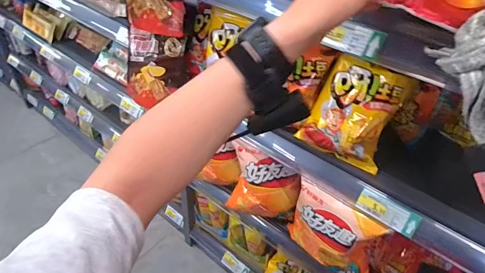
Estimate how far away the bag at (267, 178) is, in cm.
74.2
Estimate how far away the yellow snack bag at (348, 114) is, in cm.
55.8
